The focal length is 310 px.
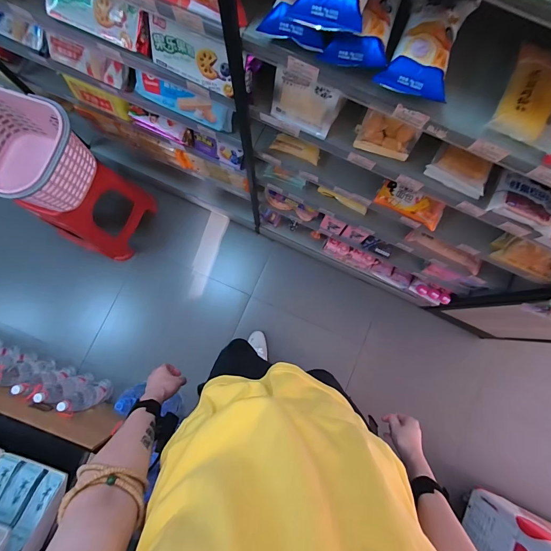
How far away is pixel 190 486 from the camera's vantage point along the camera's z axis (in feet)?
1.136

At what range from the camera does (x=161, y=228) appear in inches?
63.84

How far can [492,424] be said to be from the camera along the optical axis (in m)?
1.778

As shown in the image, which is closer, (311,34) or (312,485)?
(312,485)

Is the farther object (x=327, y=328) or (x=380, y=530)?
(x=327, y=328)

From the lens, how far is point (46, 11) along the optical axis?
702 millimetres

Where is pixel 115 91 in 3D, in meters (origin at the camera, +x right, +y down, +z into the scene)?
(-0.460, -0.528, 0.905)

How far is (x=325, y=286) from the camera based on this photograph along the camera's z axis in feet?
5.649

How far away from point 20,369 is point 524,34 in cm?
187.2

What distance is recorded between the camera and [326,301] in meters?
1.734

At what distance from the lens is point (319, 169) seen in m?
0.858

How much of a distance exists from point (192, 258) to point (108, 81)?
0.875 metres

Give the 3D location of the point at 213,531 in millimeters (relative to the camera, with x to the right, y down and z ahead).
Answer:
(-49, 205, 252)

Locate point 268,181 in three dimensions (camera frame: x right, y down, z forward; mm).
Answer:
(-22, -314, 1048)

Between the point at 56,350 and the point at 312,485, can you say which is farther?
the point at 56,350

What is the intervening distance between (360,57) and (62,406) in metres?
1.440

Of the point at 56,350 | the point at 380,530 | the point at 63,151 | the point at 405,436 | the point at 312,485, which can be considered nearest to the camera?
the point at 380,530

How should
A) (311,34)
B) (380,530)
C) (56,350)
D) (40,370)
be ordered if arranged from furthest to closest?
(56,350), (40,370), (311,34), (380,530)

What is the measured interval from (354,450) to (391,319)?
1.566 metres

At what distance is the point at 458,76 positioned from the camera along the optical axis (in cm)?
51.9

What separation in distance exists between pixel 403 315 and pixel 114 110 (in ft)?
5.526

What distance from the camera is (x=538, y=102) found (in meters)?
0.467

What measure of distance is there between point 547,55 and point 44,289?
194.1 centimetres
